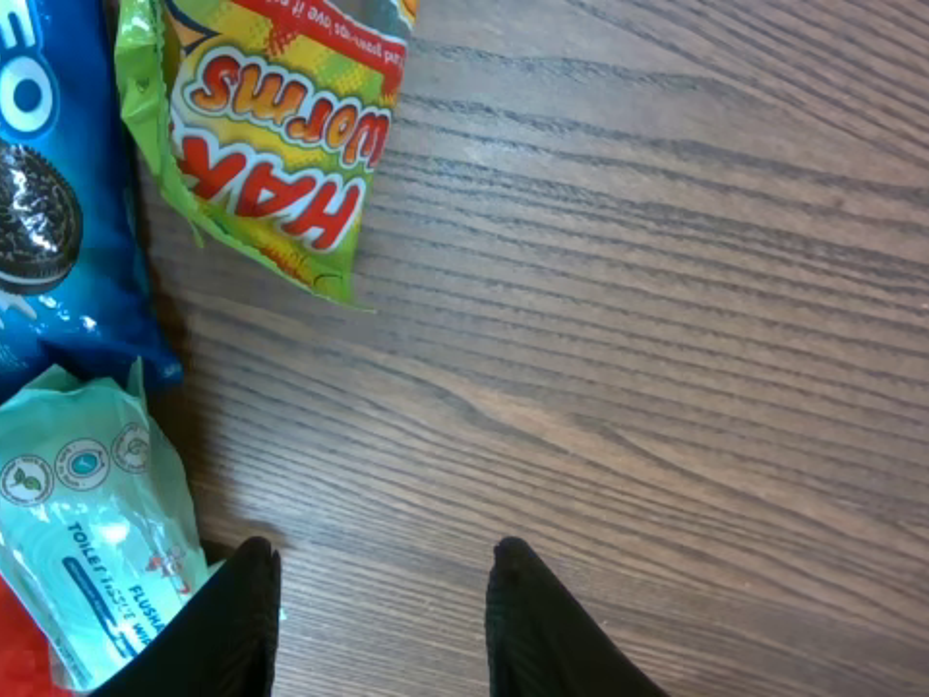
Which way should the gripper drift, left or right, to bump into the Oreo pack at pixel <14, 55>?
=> left
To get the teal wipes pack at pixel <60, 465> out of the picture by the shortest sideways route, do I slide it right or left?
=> left
